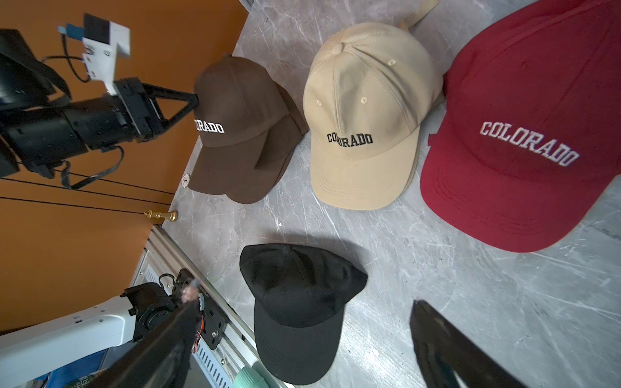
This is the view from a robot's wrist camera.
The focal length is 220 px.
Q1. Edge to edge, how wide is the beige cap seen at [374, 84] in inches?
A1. Looks like 7.1 inches.

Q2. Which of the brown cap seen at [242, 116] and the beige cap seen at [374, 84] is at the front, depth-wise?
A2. The beige cap is nearer the lens.

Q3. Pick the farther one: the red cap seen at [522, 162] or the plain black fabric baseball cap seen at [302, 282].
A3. The plain black fabric baseball cap is the more distant one.

